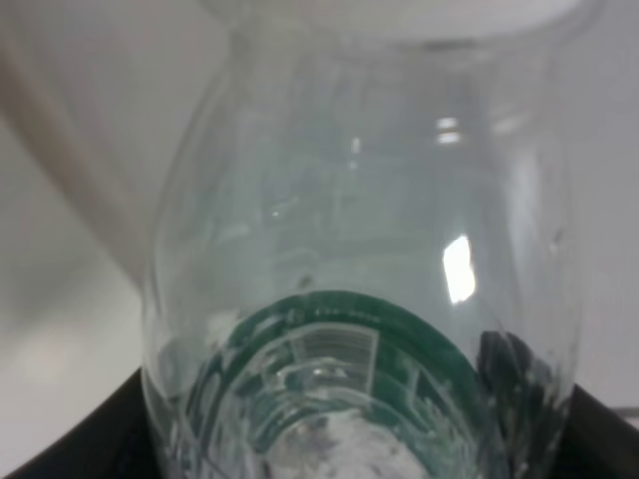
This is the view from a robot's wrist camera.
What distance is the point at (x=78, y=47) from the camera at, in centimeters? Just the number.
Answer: 26.2
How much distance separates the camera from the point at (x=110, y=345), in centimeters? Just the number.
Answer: 28.2
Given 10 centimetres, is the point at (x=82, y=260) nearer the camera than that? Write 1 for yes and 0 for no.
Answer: 0
